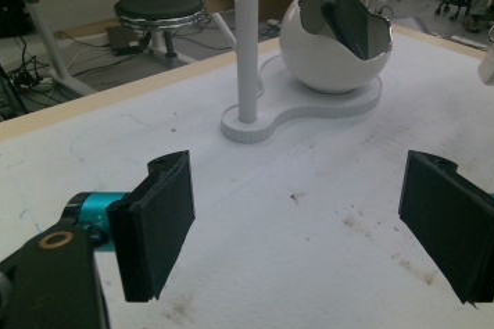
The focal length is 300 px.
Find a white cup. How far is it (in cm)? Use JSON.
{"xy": [324, 63], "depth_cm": 33.0}
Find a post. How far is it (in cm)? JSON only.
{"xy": [247, 56], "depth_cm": 27.9}
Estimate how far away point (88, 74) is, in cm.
172.4
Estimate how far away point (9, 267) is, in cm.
6.1
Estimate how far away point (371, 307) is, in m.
0.199
